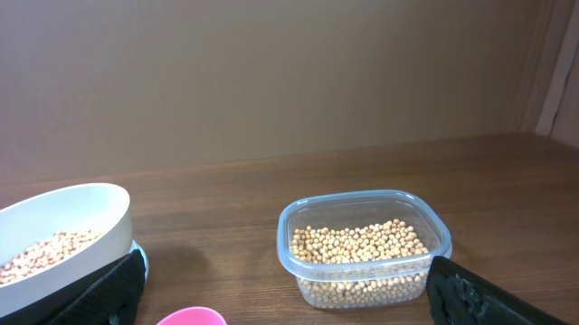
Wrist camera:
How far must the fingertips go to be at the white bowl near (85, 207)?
approximately 0.376m
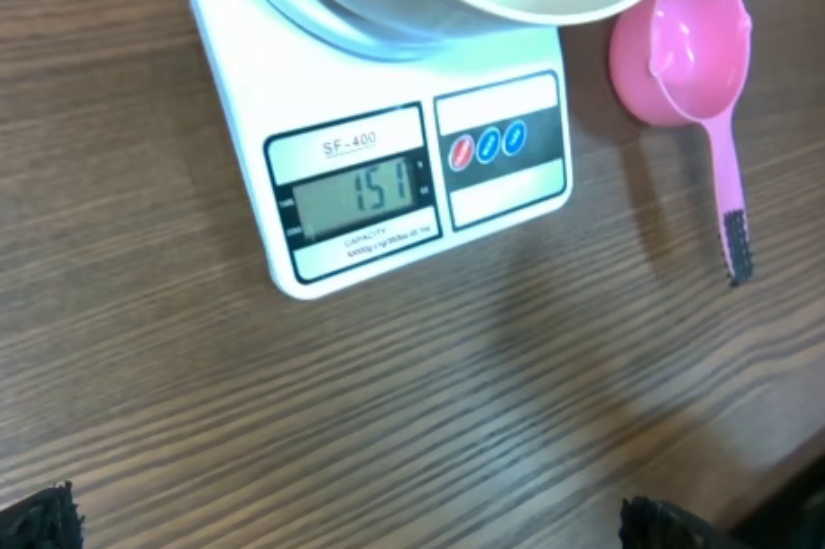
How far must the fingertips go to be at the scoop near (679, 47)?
approximately 0.315m
